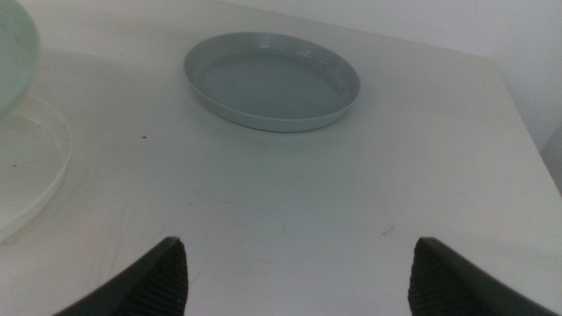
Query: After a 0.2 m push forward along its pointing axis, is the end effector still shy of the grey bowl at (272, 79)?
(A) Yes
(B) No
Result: (A) Yes
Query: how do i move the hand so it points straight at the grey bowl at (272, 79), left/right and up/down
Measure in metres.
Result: 0.016 m to the left, then 0.004 m up.
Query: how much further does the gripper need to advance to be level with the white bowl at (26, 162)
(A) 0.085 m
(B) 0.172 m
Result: (B) 0.172 m
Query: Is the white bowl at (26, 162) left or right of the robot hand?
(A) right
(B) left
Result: (B) left
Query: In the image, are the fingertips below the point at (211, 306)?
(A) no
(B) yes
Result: (A) no
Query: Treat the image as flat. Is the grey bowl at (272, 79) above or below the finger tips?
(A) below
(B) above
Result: (B) above
